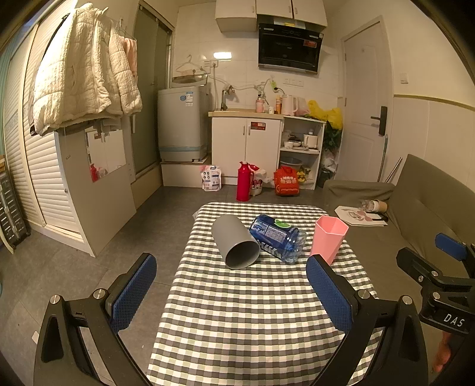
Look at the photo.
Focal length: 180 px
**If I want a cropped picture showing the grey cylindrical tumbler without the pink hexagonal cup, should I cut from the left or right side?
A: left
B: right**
B

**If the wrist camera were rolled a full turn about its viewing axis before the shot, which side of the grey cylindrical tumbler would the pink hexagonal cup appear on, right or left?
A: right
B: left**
A

